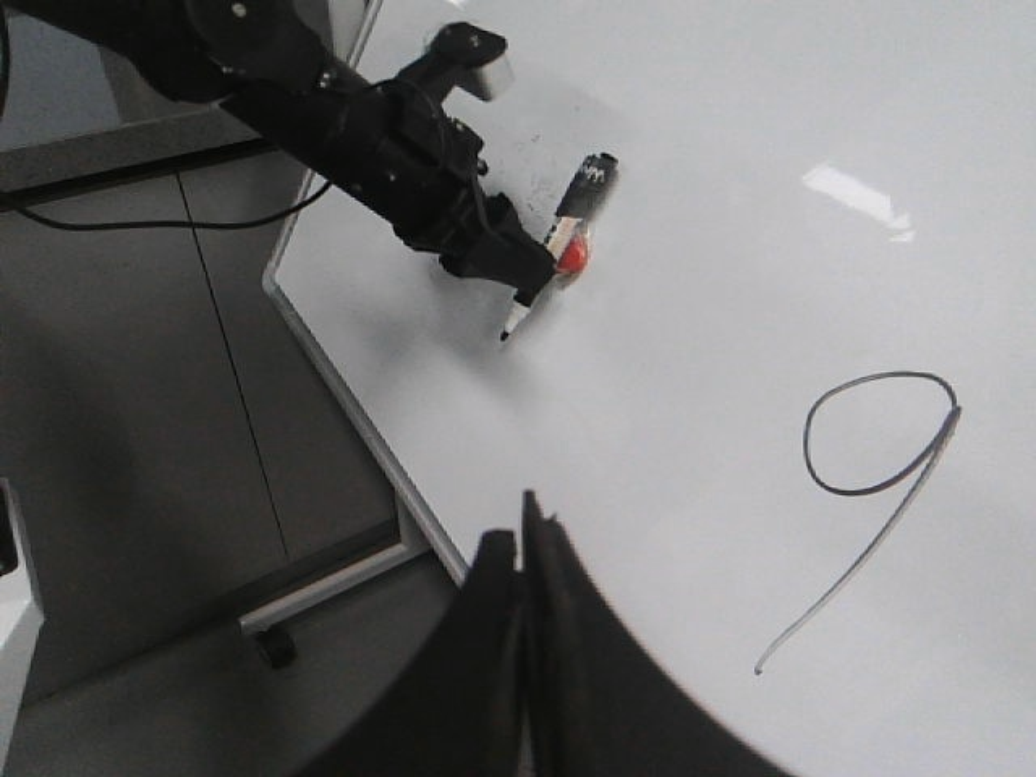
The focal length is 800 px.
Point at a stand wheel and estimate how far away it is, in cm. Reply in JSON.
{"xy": [275, 643], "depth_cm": 126.8}
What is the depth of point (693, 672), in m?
0.436
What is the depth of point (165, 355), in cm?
93.9
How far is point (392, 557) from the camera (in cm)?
136.6
